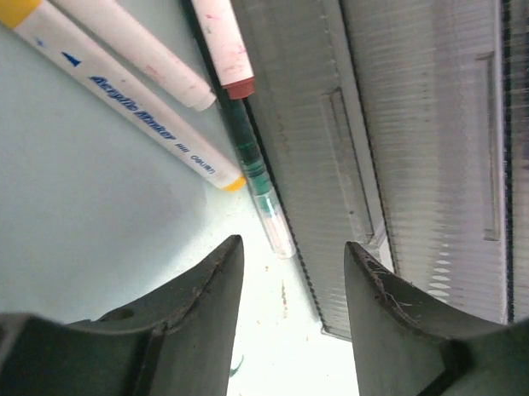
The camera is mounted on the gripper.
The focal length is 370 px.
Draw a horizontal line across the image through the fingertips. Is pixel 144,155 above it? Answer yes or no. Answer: yes
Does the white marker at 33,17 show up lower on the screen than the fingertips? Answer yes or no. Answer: no
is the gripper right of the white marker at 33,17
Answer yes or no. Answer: yes
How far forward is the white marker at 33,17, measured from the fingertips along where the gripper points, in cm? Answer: about 1.8 centimetres
